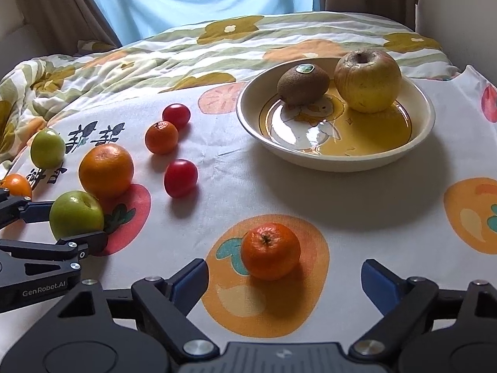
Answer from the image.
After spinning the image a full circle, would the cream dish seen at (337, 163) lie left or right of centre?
right
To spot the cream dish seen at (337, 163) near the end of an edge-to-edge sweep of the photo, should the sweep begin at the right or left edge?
left
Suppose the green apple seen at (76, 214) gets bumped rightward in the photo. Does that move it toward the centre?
yes
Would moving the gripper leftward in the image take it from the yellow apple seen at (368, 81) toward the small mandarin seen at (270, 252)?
yes
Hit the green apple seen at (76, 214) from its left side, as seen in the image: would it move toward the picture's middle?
yes
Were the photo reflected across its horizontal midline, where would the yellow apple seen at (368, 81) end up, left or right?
right
